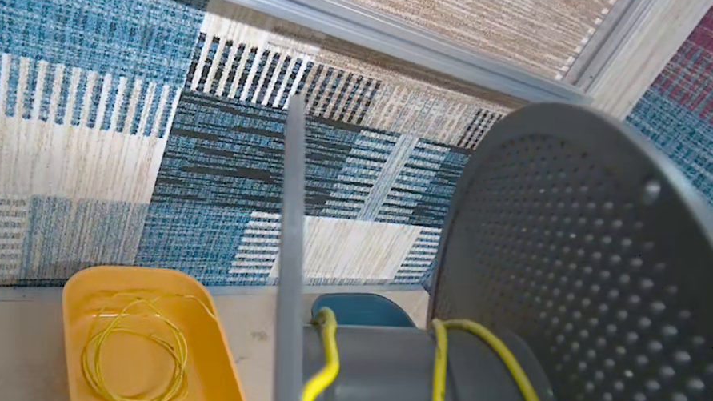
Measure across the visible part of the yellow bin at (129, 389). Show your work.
Physical size ≈ 16.9 cm
Edges: (69, 394), (238, 381)
Size in the image = √((238 - 69)² + (394 - 381)²) = 169 px
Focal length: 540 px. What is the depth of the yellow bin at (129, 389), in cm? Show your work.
Depth = focal length × physical size / size in the image = 540 × 16.9 / 169 = 54.0 cm
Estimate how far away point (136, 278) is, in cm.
61.3
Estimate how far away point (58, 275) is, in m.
0.654
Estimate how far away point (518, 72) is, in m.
0.666
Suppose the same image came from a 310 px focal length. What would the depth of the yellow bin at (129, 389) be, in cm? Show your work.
Depth = focal length × physical size / size in the image = 310 × 16.9 / 169 = 31.0 cm
